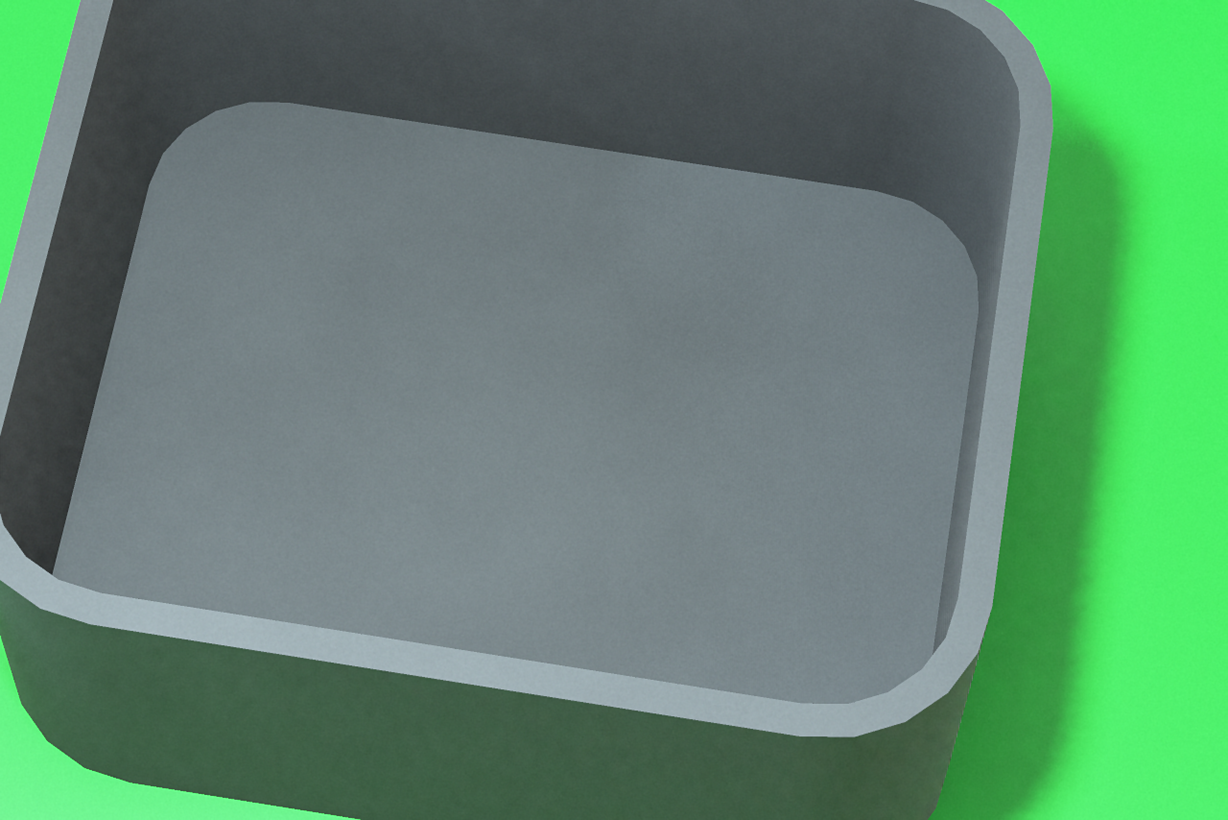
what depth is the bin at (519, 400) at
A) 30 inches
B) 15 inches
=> A) 30 inches
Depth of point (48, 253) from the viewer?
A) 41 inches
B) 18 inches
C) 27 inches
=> C) 27 inches
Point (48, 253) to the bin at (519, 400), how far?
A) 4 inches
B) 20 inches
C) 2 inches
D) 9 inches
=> A) 4 inches
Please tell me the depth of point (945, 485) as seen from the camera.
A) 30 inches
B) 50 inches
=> A) 30 inches
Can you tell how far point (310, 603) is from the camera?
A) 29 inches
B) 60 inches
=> A) 29 inches
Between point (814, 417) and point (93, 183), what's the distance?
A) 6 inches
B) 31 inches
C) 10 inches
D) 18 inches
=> A) 6 inches
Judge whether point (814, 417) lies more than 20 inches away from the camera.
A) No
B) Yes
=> B) Yes
